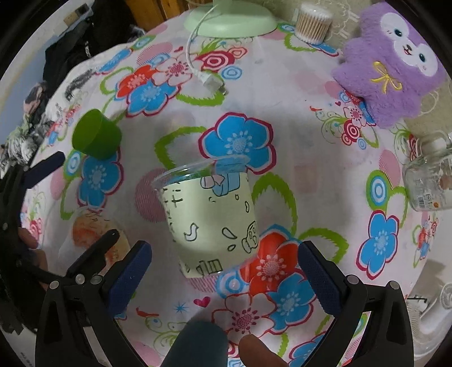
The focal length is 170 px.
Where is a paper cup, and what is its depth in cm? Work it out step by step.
Pixel: (206, 199)
Endpoints: (198, 162), (227, 270)
Size in pixels = √((227 − 198)² + (270 − 162)²) = 112 px
True size ≈ 7.0 cm
Depth = focal length × true size / size in pixels = 170 × 7.0 / 112 = 10.6 cm
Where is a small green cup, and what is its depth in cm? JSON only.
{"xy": [96, 135], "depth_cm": 13.7}
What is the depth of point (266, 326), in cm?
14.5
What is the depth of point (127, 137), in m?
0.180
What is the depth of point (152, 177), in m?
0.171
